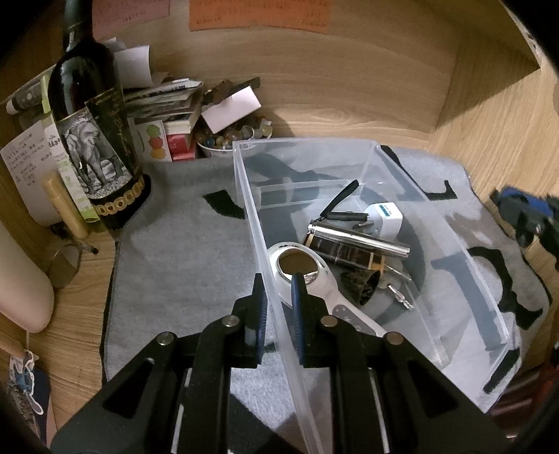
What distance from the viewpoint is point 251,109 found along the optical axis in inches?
9.56

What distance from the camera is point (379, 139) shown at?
0.396 meters

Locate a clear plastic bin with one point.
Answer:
[440, 224]

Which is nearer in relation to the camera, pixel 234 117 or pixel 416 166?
pixel 234 117

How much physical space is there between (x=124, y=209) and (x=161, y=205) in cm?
4.6

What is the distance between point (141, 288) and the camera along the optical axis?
6.41 inches

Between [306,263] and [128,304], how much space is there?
164 mm

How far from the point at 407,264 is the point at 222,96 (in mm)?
281

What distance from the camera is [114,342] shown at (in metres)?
0.125

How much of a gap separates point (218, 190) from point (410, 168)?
32.7 centimetres

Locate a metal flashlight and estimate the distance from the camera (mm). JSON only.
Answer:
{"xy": [356, 238], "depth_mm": 192}

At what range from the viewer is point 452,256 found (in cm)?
13.5

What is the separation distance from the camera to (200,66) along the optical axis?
23.4cm

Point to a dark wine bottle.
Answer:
(94, 140)

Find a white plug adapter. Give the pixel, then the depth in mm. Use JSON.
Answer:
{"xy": [384, 217], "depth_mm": 188}

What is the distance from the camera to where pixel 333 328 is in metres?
0.072

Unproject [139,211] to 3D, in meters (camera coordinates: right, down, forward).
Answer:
(-0.143, -0.015, 0.185)

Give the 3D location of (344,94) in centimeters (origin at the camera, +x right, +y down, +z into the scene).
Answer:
(11.2, -23.2, 31.2)

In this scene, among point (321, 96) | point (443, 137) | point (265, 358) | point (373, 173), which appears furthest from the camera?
point (443, 137)

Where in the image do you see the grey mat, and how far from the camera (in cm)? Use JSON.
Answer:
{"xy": [182, 251], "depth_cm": 19.2}

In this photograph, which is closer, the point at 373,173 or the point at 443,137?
the point at 373,173

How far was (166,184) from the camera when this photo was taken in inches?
8.89
